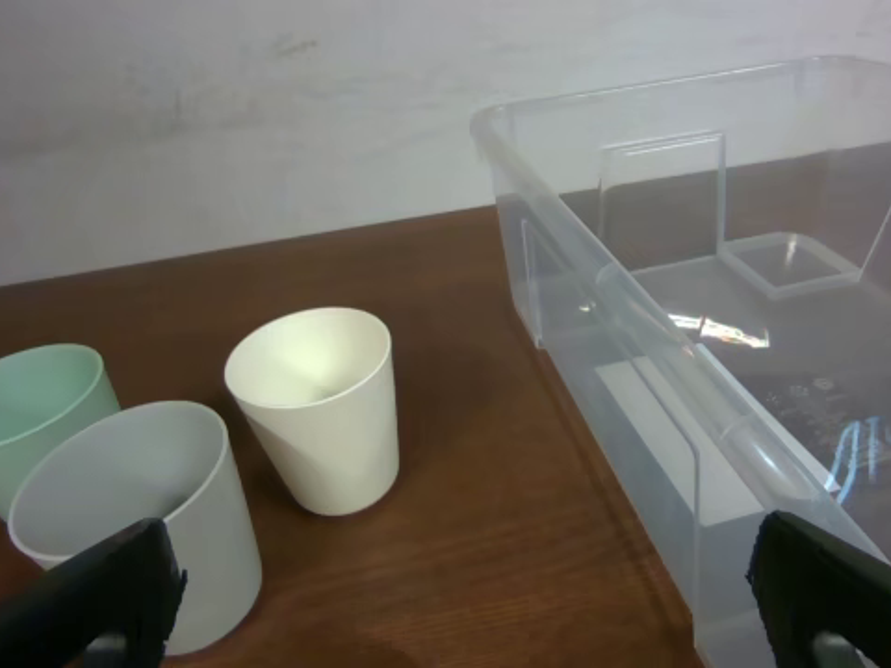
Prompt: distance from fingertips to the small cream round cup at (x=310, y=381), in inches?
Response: roughly 9.5 inches

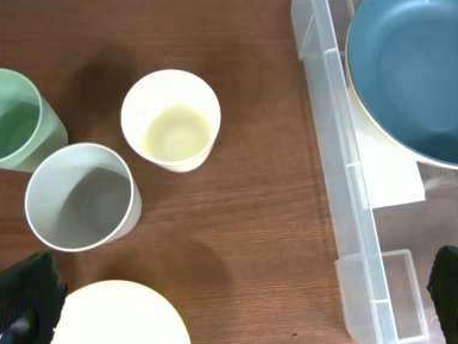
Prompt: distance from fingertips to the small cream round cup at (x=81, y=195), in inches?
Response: roughly 11.5 inches

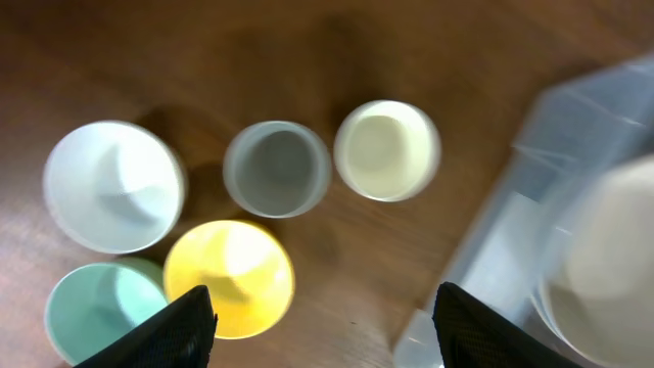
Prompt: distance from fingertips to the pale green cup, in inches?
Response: roughly 14.5 inches

